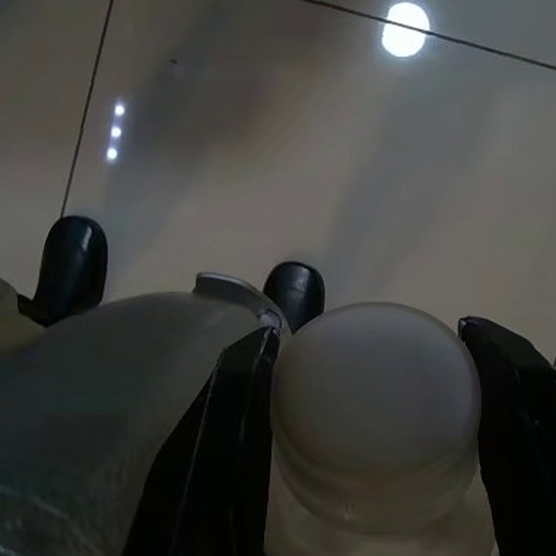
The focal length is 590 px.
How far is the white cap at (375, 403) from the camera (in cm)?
9.7
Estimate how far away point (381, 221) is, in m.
0.615
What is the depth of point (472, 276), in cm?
61.8
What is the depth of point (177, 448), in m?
0.079
